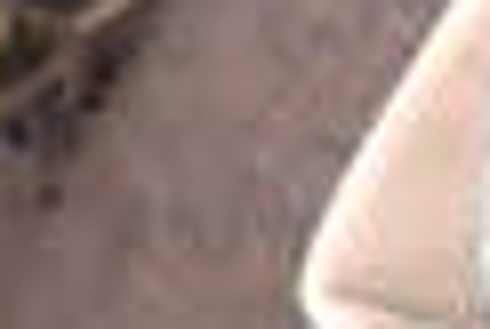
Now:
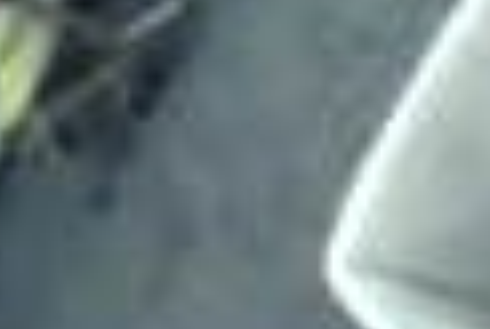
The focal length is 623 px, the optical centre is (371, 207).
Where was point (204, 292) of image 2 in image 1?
[153, 292]
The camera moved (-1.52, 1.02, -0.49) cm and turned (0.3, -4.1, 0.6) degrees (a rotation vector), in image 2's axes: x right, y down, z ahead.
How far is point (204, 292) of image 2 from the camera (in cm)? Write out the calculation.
Match in image 1: (153, 292)
Lens distortion: too large to triangulate
Estimated depth ≈ 173.1 cm
